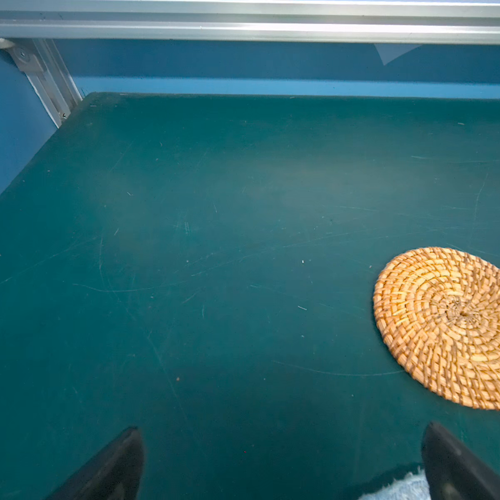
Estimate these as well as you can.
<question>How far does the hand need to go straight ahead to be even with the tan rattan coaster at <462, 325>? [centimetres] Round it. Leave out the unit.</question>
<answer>8</answer>
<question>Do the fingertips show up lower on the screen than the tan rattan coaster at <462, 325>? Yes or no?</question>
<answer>yes</answer>
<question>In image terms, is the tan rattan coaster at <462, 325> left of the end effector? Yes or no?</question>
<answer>no</answer>
